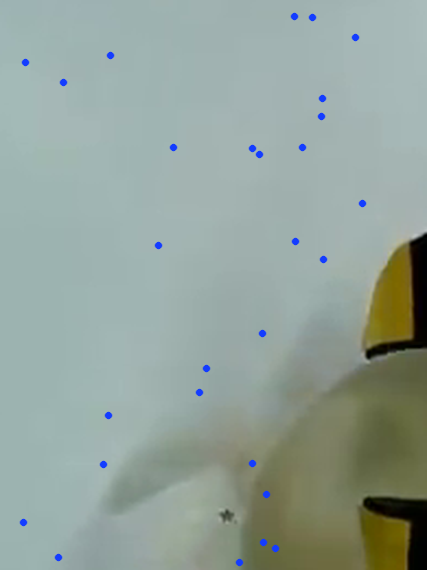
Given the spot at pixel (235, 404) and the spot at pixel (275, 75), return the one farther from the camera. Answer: The spot at pixel (275, 75).
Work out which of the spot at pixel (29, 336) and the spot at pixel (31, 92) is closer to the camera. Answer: The spot at pixel (29, 336).
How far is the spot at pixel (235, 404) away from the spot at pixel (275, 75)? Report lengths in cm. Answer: 14.3 centimetres.
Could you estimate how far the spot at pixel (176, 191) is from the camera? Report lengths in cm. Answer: 18.1 centimetres.
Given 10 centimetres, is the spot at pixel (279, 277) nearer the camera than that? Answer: No.
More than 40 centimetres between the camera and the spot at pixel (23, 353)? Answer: No.
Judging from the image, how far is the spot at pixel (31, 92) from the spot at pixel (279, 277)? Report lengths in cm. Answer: 14.6 centimetres.
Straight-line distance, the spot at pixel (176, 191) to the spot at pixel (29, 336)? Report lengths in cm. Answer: 8.1 centimetres.
